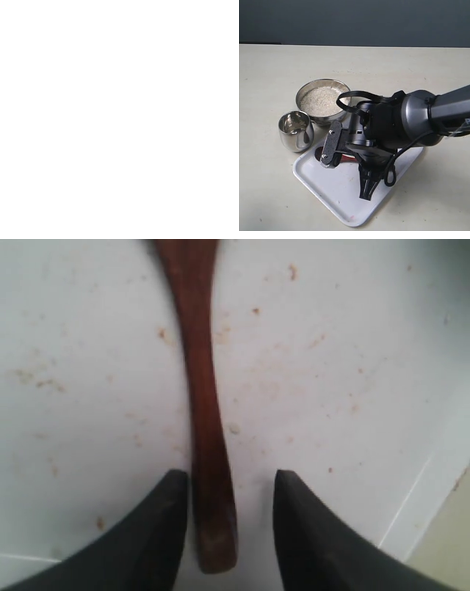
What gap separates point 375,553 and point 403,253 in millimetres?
103

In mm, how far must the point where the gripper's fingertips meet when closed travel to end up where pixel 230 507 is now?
10

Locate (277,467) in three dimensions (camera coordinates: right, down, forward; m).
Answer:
(0.017, 0.027, 0.141)

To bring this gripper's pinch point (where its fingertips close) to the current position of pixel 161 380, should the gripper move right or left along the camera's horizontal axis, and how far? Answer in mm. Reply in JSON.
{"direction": "left", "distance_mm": 21}

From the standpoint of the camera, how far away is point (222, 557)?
0.436 feet

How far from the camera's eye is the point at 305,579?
0.081m

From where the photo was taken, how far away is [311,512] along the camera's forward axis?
0.293 feet

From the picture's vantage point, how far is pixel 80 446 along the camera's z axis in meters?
0.108

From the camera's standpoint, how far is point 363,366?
13.9 cm

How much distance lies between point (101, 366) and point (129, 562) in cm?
5.5

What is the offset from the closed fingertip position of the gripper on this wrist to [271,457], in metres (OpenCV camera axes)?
(0.015, -0.010, 0.018)

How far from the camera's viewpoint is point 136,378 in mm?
107

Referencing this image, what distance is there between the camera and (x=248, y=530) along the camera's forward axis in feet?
0.482

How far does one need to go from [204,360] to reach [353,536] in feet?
0.202

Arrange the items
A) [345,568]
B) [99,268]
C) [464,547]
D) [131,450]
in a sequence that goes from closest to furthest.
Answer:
[345,568] < [99,268] < [131,450] < [464,547]

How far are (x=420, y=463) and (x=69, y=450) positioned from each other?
0.501ft

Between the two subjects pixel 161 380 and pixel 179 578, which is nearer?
pixel 161 380

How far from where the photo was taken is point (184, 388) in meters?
0.113

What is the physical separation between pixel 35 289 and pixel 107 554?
0.213 ft

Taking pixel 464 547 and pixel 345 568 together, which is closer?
pixel 345 568

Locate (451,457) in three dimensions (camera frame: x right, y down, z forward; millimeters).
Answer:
(107, 29, 180)

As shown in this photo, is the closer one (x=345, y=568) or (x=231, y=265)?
(x=345, y=568)

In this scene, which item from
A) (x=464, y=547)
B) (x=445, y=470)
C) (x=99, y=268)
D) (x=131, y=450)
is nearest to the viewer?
(x=99, y=268)

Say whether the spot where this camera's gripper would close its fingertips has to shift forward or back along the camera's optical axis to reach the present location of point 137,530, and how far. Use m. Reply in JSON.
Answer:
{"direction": "back", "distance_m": 0.041}

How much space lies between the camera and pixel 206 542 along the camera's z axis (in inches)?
5.05

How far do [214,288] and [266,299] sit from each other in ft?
0.058

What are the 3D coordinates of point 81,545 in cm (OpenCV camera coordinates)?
(-5.0, 4.8, 11.9)
